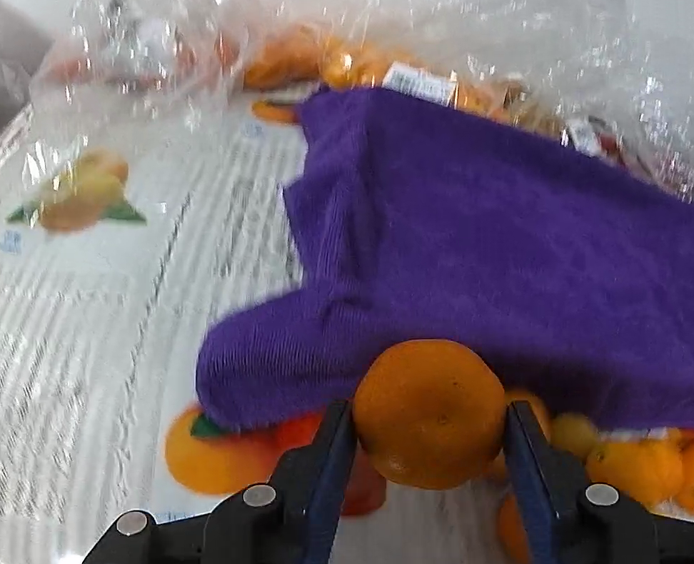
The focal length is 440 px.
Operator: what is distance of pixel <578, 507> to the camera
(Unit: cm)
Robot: 6.5 cm
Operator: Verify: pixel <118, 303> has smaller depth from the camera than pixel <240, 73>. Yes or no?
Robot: yes
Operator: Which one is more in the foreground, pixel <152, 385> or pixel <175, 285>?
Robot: pixel <152, 385>
